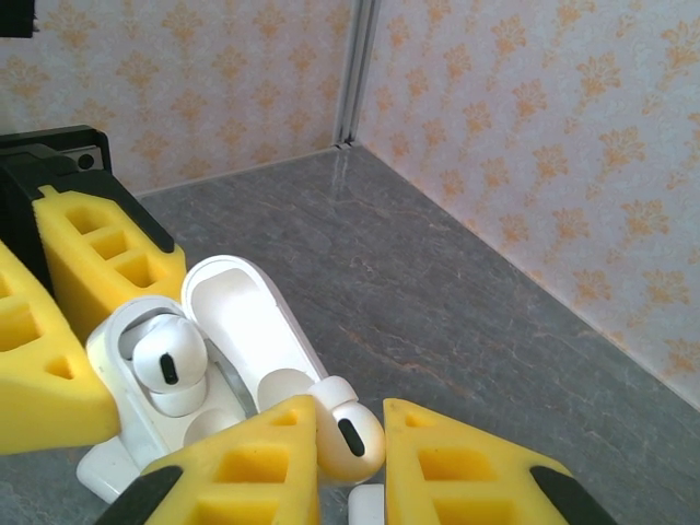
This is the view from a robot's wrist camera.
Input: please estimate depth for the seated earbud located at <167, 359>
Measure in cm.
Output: around 8.9 centimeters
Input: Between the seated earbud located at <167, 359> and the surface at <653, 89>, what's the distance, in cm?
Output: around 59.9 centimeters
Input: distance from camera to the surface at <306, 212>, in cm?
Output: around 69.5 centimeters
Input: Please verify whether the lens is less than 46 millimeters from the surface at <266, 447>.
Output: no
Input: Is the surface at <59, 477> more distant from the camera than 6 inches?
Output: yes
